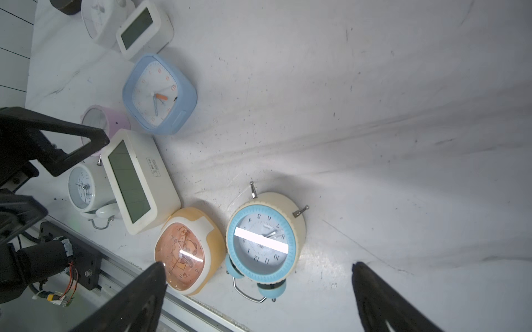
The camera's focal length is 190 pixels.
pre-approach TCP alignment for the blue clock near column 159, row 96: Left by 15 centimeters / up by 5 centimeters
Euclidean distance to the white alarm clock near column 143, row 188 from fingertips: 23 centimeters
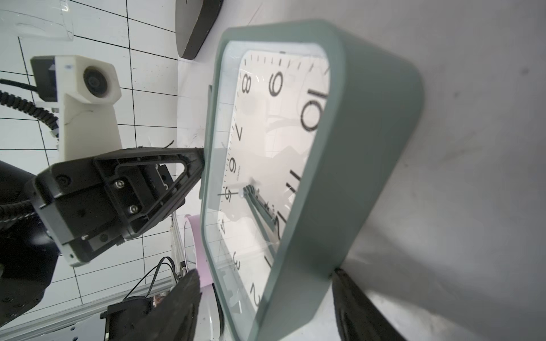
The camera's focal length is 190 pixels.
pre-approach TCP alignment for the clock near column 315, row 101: Right by 2 centimeters / up by 8 centimeters
